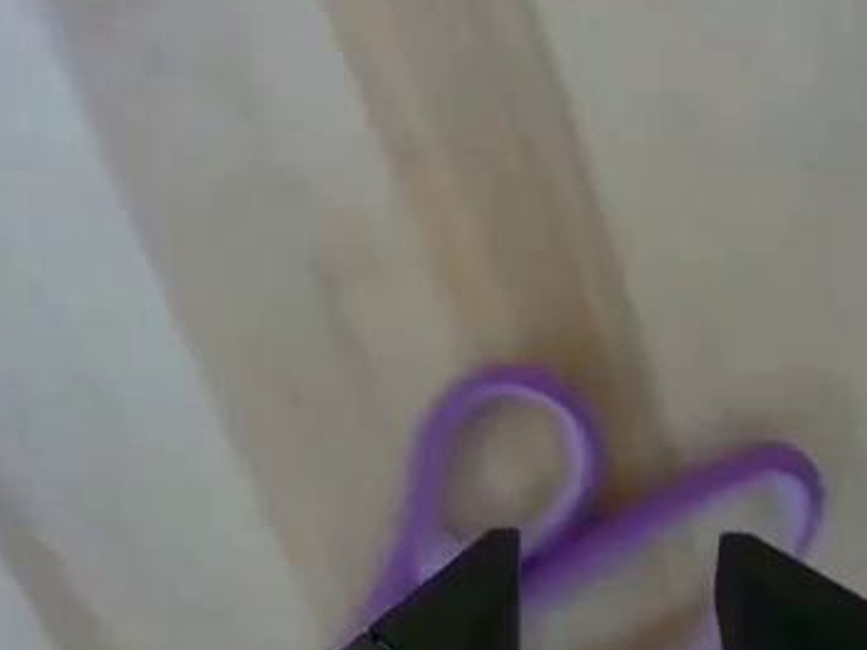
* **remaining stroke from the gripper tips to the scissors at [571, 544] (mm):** 55
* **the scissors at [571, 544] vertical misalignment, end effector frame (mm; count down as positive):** 27
